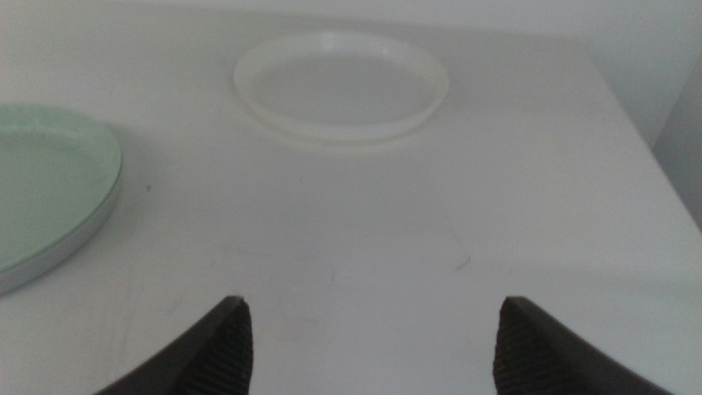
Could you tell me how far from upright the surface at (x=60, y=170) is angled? roughly 90 degrees
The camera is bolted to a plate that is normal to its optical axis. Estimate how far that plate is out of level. roughly 49 degrees
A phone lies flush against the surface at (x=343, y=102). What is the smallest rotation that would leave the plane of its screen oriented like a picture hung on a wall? roughly 89 degrees
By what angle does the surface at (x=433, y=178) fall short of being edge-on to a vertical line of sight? roughly 90 degrees
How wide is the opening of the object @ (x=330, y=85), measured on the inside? roughly 17.4 cm
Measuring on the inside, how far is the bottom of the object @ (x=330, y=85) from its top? roughly 1.6 cm
